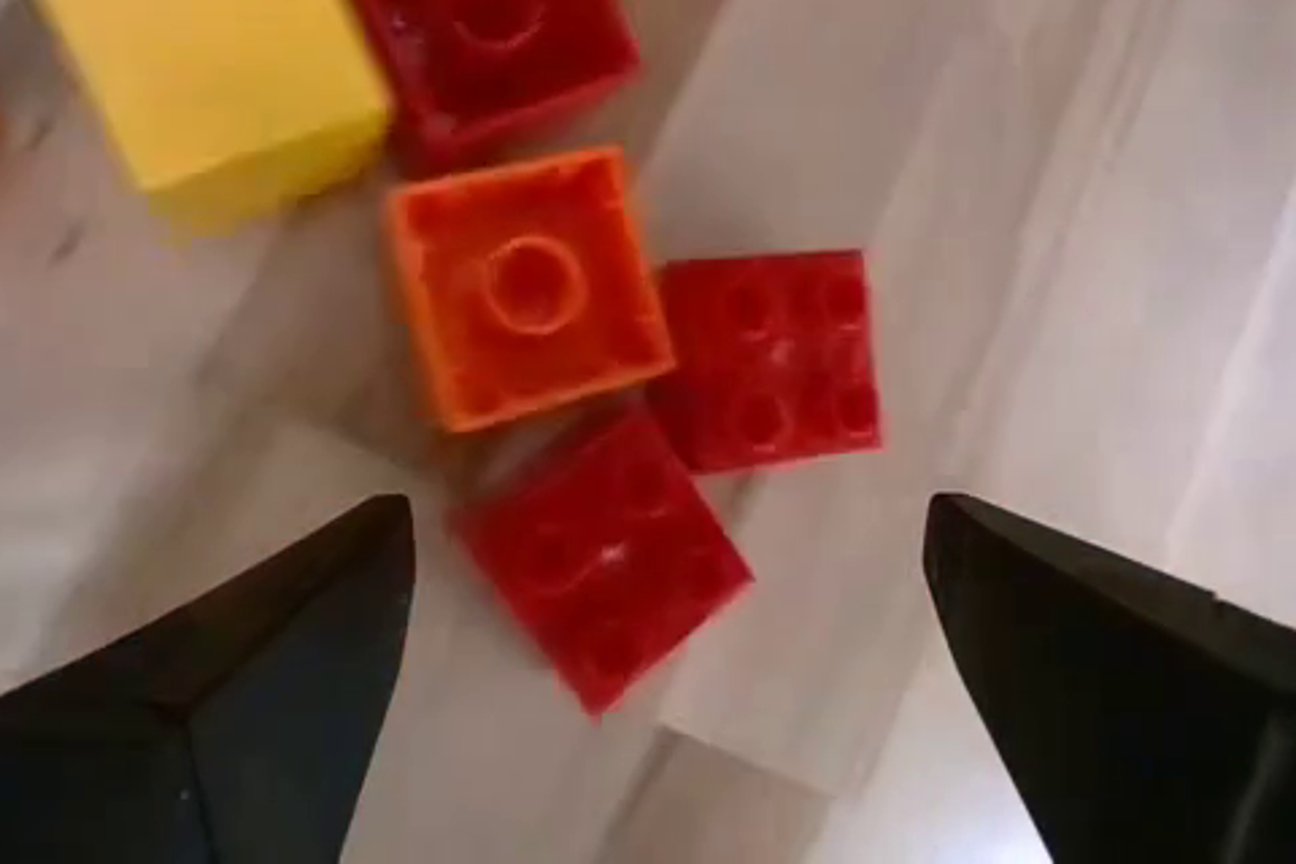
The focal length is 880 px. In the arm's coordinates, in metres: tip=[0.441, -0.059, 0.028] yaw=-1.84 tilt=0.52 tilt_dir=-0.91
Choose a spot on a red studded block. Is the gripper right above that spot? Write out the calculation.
Red studded block: at (600, 549)
Going straight down, the gripper lands at: (636, 515)
Error right in the image ~ -0.005 m
Error up in the image ~ -0.004 m
Image right, in the arm's axes = (cos(yaw), sin(yaw)) = (cos(-1.84), sin(-1.84)) = (-0.266, -0.964)
Image up, in the arm's axes = (-sin(yaw), cos(yaw)) = (0.964, -0.266)
Move = error right * image right + error up * image up = -0.005 * (-0.266, -0.964) + (-0.004) * (0.964, -0.266) = (-0.003, 0.006) m
Goal = tip + move = (0.441, -0.059) + (-0.003, 0.006) = (0.438, -0.053) m
Distance to move = sqrt((-0.003)**2 + 0.006**2) = 0.007 m
Lined up (within 0.02 m)? 0.007 < 0.02, so yes
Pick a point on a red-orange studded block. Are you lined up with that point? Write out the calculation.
Red-orange studded block: at (535, 319)
Going straight down, the gripper lands at: (636, 515)
Error right in the image ~ -0.015 m
Error up in the image ~ 0.027 m
Image right, in the arm's axes = (cos(yaw), sin(yaw)) = (cos(-1.84), sin(-1.84)) = (-0.266, -0.964)
Image up, in the arm's axes = (-sin(yaw), cos(yaw)) = (0.964, -0.266)
Move = error right * image right + error up * image up = -0.015 * (-0.266, -0.964) + 0.027 * (0.964, -0.266) = (0.030, 0.007) m
Goal = tip + move = (0.441, -0.059) + (0.030, 0.007) = (0.471, -0.052) m
Distance to move = sqrt(0.030**2 + 0.007**2) = 0.031 m
Lined up (within 0.02 m)? 0.031 >= 0.02, so no
